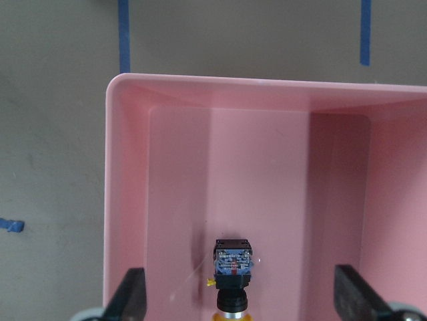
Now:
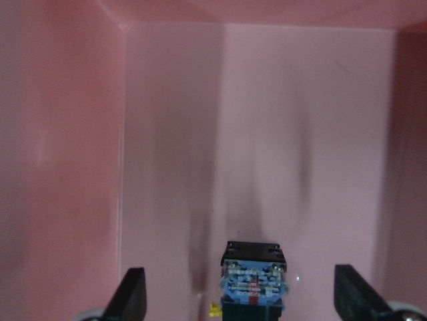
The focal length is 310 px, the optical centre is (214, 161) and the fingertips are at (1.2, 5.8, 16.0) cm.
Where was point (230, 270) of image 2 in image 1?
[220, 255]
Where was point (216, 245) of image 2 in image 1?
[209, 243]
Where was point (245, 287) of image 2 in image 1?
[229, 264]
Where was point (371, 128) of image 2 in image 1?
[298, 167]
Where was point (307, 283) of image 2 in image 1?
[265, 262]
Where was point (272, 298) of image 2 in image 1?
[244, 270]
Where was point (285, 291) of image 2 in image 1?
[252, 266]
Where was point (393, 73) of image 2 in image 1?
[309, 136]
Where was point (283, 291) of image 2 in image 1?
[251, 265]
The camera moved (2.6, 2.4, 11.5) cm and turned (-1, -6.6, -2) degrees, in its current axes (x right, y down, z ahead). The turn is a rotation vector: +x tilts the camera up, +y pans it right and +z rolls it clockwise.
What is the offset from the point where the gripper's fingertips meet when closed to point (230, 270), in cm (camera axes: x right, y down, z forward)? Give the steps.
Match in image 1: (220, 255)
Lens distortion: small
Corrected for the turn = (220, 255) rotated by (1, 6.6, 2) degrees = (253, 251)
Disparity in x = 253 - 230 = 23 px
Pixels from centre = 253 - 214 = 39 px
Depth = (focal length * move right - pixels from centre * move ahead) / disparity = (310 * 2.6 - 39 * 11.5) / 23 = (806 - 448.5) / 23 = 357.5 / 23 = 15.5 cm
Right of the camera = (x - centre x) * depth / focal length = (230 - 214) * 15.5 / 310 = 0.8 cm
Down from the camera = (y - centre y) * depth / focal length = (270 - 161) * 15.5 / 310 = 5.5 cm
From the fingertips = (right, down, depth) - fingertips = (0.8, 5.5, 15.5) - (1.2, 5.8, 16.0) = (-0.4, -0.3, -0.5) cm
Between the fingers? yes
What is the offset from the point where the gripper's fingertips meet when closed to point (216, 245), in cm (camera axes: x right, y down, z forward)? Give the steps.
Match in image 1: (209, 243)
Lens distortion: small
Corrected for the turn = (209, 243) rotated by (1, 6.6, 2) degrees = (242, 238)
Disparity in x = 242 - 216 = 26 px
Pixels from centre = 242 - 214 = 28 px
Depth = (focal length * move right - pixels from centre * move ahead) / disparity = (310 * 2.6 - 28 * 11.5) / 26 = (806 - 322) / 26 = 484 / 26 = 18.6 cm
Right of the camera = (x - centre x) * depth / focal length = (216 - 214) * 18.6 / 310 = 0.1 cm
Down from the camera = (y - centre y) * depth / focal length = (245 - 161) * 18.6 / 310 = 5.0 cm
From the fingertips = (right, down, depth) - fingertips = (0.1, 5.0, 18.6) - (1.2, 5.8, 16.0) = (-1.1, -0.8, 2.6) cm
Between the fingers? no
